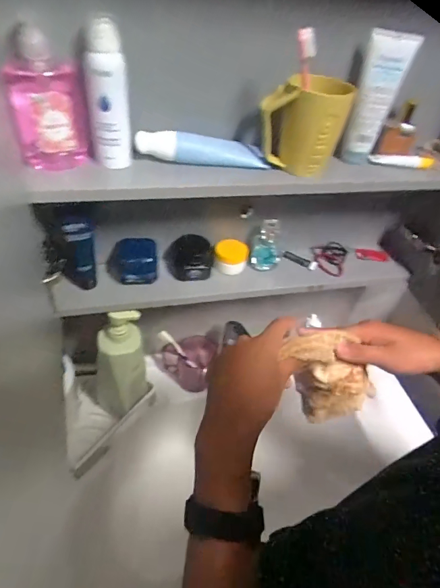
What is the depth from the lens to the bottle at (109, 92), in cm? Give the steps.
Edges: (101, 15), (112, 169)
Physical size across the line of sight ~ 17.7 cm
Size in the image = sqrt((112 - 101)**2 + (169 - 15)**2) = 154 px
Focal length ~ 380 px
Depth = focal length * physical size / size in the image = 380 * 17.7 / 154 = 43.7 cm
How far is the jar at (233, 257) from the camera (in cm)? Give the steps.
Edges: (231, 238), (231, 275)
Physical size across the line of sight ~ 6.3 cm
Size in the image = 275 - 238 = 37 px
Depth = focal length * physical size / size in the image = 380 * 6.3 / 37 = 64.7 cm
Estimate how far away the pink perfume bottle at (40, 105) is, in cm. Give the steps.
Edges: (26, 22), (59, 170)
Physical size across the line of sight ~ 17.0 cm
Size in the image = sqrt((59 - 26)**2 + (170 - 22)**2) = 152 px
Depth = focal length * physical size / size in the image = 380 * 17.0 / 152 = 42.5 cm
